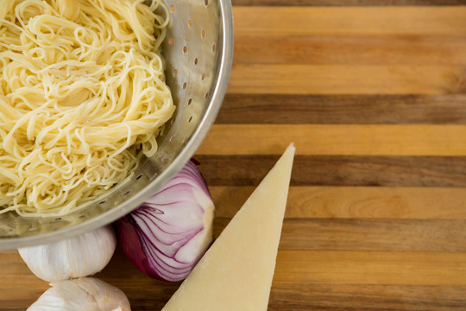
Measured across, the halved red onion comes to 7 cm.
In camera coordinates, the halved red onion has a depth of 43 cm.
